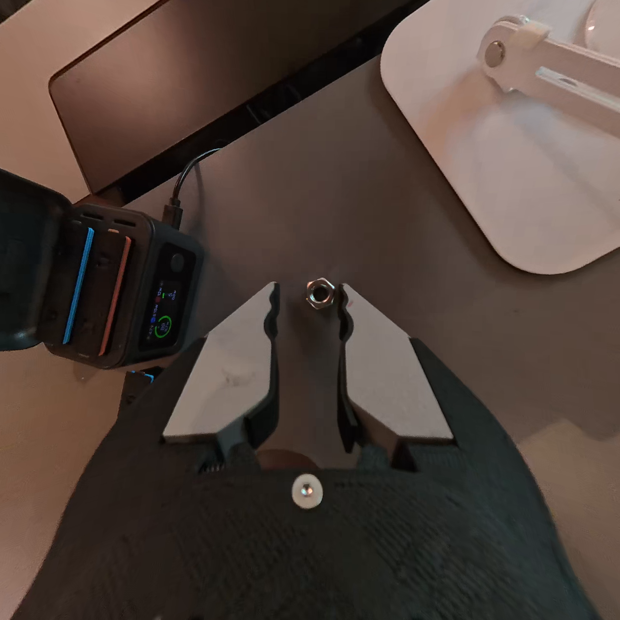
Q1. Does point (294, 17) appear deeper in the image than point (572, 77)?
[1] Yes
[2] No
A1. 1

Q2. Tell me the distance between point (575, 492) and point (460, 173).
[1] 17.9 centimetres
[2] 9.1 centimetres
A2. 1

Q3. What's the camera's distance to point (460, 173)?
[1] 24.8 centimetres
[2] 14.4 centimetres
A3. 2

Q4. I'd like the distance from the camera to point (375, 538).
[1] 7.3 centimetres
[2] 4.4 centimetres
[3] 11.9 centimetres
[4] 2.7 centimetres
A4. 2

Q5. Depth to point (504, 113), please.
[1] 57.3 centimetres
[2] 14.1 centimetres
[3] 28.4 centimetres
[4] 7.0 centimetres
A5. 2

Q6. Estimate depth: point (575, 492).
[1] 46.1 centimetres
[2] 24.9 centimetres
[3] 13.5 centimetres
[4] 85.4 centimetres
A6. 3

